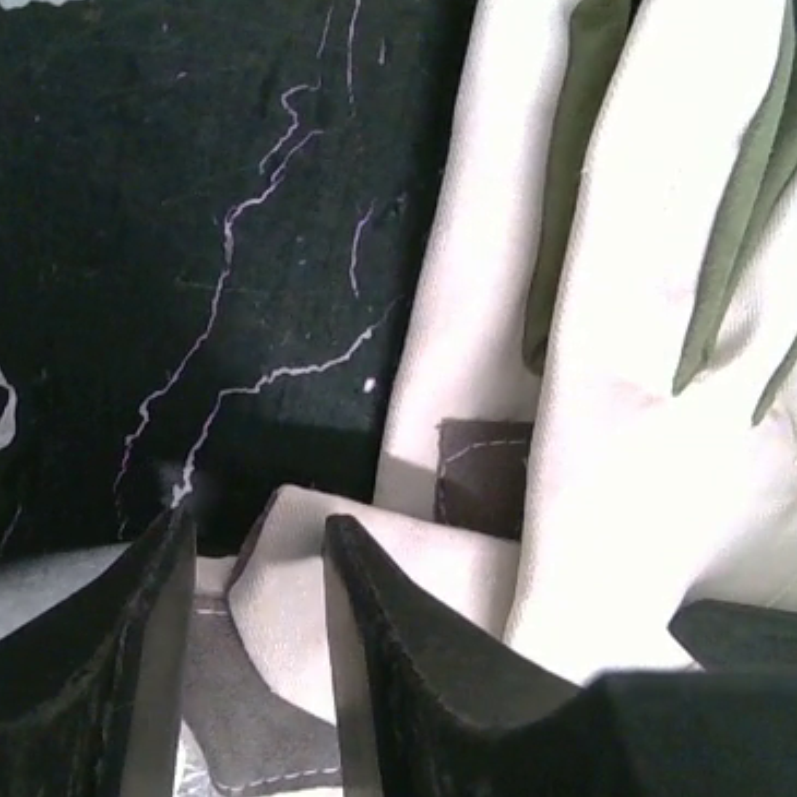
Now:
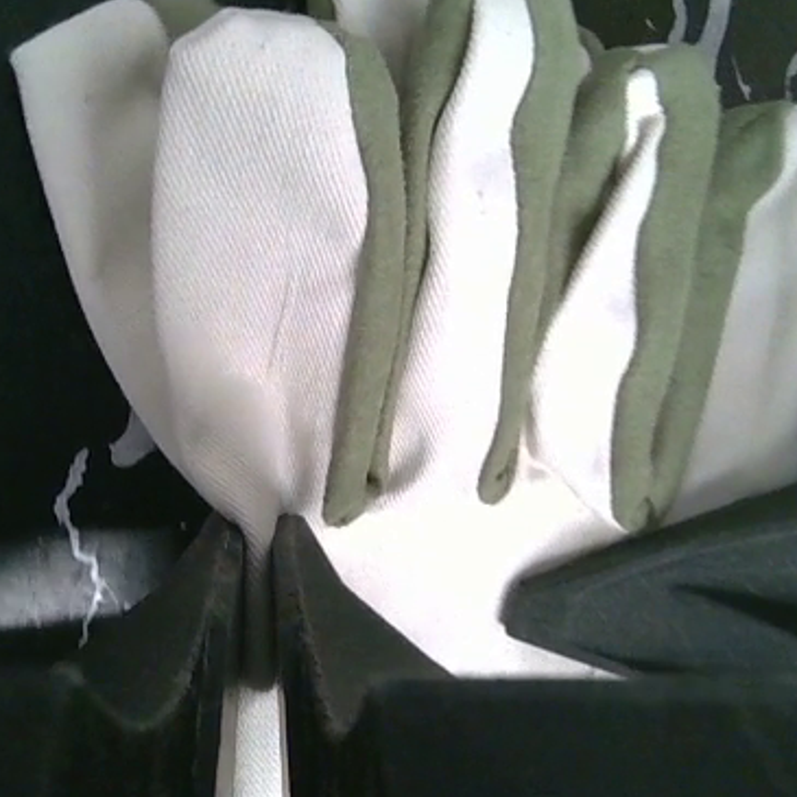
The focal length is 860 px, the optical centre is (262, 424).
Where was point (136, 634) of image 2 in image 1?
on the gripper
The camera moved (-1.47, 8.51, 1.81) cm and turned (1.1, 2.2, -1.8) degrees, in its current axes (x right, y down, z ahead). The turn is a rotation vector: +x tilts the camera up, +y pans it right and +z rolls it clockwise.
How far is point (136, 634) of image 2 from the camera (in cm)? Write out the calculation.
Match in image 1: it moves with the camera, so can't triangulate
Depth by eye: about 9.0 cm
